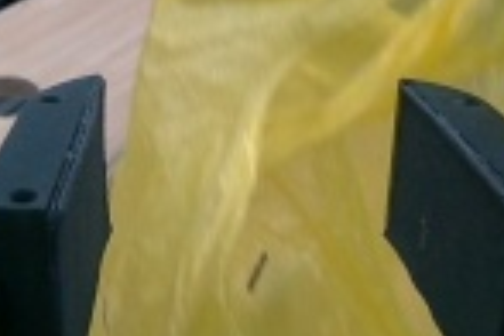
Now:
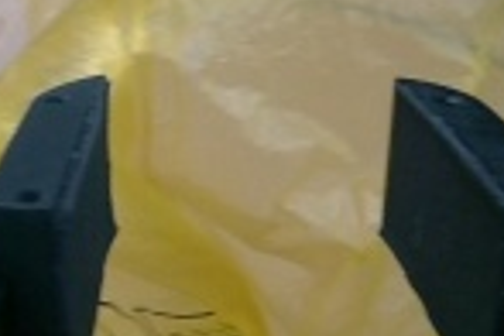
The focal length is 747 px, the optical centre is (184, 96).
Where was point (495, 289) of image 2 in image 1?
on the gripper
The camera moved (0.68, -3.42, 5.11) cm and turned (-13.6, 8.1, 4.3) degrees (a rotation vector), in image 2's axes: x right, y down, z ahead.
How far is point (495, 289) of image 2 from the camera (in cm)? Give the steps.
Same point in image 1: it moves with the camera, so can't triangulate
Depth: about 7.4 cm
